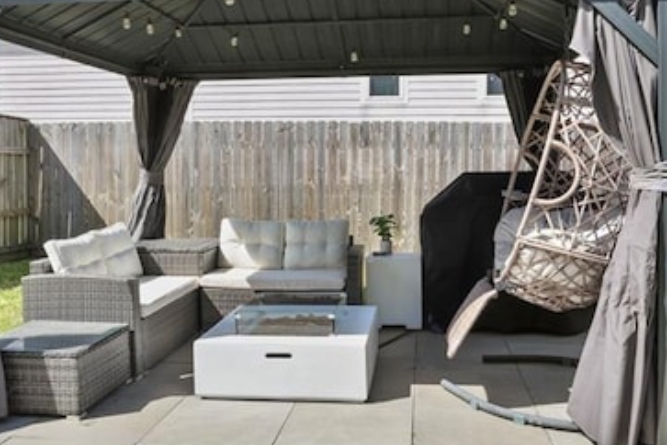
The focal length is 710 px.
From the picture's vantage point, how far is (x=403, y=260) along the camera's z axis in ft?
20.5

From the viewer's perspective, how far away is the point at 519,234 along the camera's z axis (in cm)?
399

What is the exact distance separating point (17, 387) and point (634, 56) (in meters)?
3.65

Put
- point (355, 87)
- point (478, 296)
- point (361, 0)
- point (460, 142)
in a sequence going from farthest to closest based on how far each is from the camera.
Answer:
point (355, 87), point (460, 142), point (361, 0), point (478, 296)

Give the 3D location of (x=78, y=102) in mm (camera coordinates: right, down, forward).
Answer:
(-4191, -1979, 11513)

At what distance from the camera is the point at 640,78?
3.41 meters

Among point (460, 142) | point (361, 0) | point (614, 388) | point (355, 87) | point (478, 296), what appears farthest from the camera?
point (355, 87)

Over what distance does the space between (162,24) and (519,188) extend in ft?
11.0

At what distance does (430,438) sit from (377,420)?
1.23ft

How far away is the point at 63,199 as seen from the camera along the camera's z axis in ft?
32.1

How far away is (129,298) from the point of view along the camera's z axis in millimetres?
4572

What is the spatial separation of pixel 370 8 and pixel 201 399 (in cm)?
340

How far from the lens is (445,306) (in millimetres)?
6123

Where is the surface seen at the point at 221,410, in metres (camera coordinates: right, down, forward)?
(-0.63, 1.06, 4.06)

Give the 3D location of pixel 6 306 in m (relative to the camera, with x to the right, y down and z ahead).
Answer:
(-3.07, 0.78, 6.65)

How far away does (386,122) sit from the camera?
32.3ft

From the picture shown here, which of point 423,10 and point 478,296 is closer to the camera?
point 478,296

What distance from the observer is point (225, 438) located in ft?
11.9

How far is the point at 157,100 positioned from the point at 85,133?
2.94 meters

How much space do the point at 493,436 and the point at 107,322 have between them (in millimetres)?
2490

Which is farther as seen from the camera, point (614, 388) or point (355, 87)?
point (355, 87)

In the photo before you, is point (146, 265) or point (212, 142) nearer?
point (146, 265)

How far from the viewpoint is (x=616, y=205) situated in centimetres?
396
